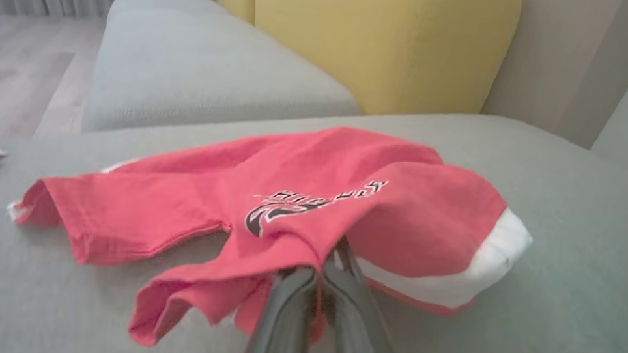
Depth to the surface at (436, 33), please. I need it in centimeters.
65.5
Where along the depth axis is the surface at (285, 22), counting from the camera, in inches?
47.7
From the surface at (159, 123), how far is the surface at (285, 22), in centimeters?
82.1
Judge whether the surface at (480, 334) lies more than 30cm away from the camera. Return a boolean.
false
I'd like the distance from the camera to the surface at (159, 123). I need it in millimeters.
559
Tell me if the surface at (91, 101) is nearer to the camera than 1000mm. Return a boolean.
true
